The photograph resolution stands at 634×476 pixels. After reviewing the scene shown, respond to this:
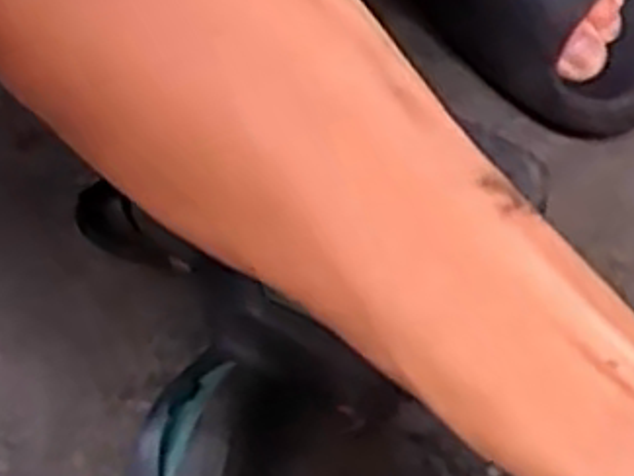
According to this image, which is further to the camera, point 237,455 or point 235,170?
point 237,455

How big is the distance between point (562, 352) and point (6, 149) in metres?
0.33

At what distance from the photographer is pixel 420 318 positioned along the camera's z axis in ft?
1.02

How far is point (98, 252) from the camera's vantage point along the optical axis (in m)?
0.55

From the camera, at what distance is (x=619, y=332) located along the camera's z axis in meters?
0.32

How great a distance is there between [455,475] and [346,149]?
25.2 centimetres

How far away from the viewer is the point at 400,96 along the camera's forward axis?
329mm

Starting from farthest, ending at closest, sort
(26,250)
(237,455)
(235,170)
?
(26,250) > (237,455) > (235,170)

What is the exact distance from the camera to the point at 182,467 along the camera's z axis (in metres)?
0.47

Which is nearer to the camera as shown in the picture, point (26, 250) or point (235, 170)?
point (235, 170)

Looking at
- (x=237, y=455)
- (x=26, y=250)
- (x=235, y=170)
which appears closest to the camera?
(x=235, y=170)

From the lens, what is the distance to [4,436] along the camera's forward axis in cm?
50.2

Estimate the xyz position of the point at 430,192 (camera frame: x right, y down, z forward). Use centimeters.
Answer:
(2.9, -1.2, 32.0)

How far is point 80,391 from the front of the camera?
518 millimetres

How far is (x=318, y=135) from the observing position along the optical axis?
31.9 centimetres

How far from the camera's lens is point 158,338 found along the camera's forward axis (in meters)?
0.53

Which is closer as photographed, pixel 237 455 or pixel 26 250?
pixel 237 455

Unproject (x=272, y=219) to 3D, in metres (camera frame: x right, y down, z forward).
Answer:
(-0.012, -0.005, 0.315)

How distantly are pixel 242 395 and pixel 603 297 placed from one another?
19.4 centimetres

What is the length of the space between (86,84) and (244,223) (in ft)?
0.18

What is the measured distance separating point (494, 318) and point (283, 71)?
0.09 meters

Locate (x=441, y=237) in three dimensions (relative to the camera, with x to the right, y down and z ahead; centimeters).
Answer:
(3.2, 0.0, 31.7)

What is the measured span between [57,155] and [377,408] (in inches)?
7.75
